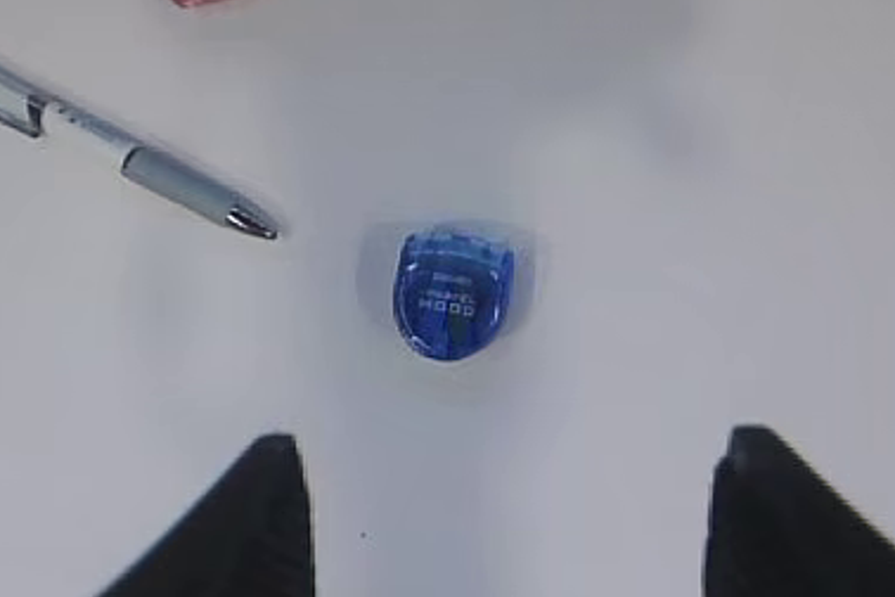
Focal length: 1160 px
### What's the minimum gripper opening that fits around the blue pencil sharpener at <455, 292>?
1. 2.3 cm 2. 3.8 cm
2

